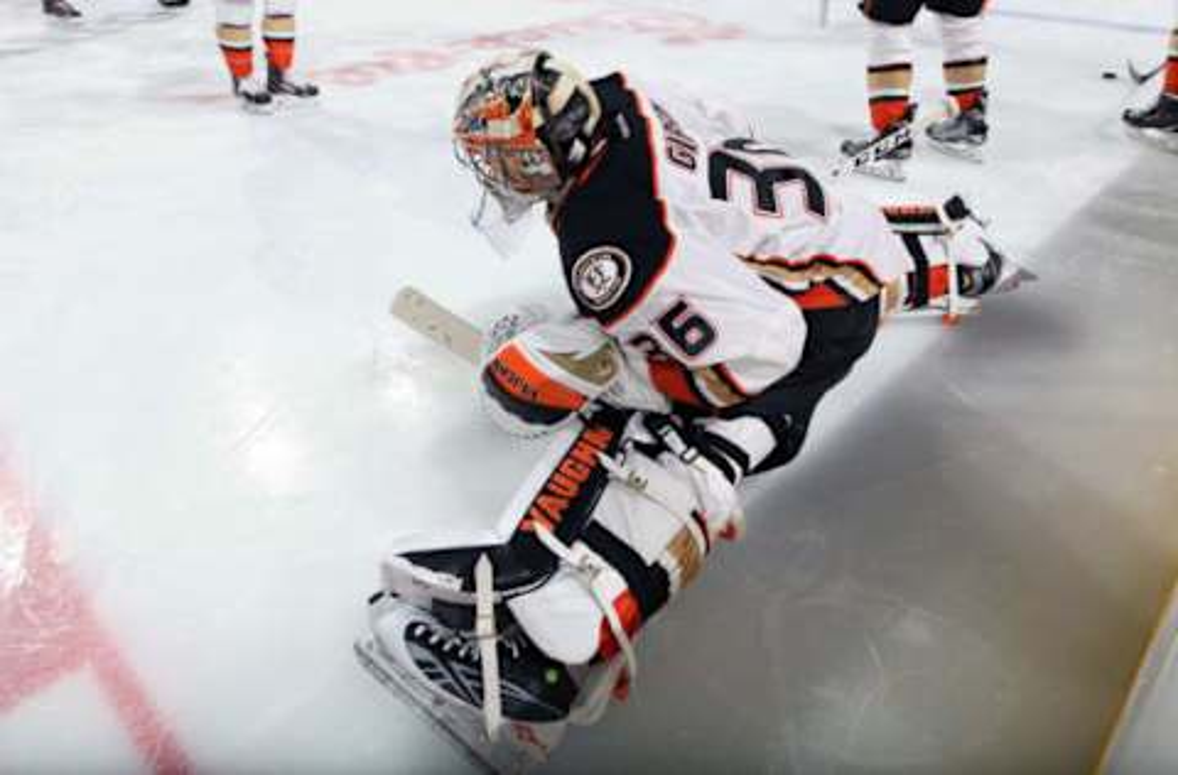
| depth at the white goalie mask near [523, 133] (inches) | 79 |
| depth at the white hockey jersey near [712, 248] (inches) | 79 |
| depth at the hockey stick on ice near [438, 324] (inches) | 109 |
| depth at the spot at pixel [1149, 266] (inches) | 127 |
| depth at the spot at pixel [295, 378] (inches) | 105 |
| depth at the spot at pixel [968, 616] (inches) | 82 |
